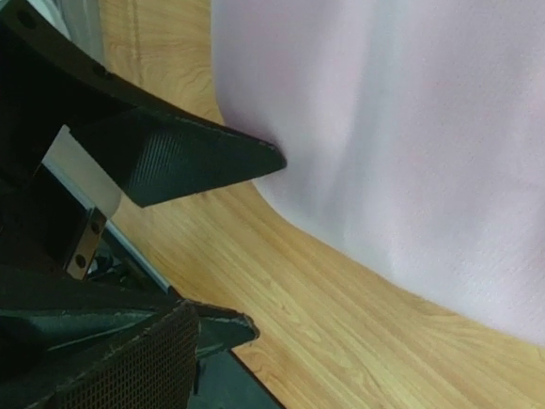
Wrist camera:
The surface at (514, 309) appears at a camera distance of 210 millimetres.
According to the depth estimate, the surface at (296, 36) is 272 millimetres from the camera.
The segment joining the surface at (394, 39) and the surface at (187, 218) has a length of 247 millimetres.
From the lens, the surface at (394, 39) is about 231 millimetres away.
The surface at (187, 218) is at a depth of 442 millimetres.
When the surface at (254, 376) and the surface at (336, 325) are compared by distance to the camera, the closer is the surface at (336, 325).
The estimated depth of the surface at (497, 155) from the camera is 204 millimetres.
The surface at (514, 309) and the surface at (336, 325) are 128 millimetres apart.
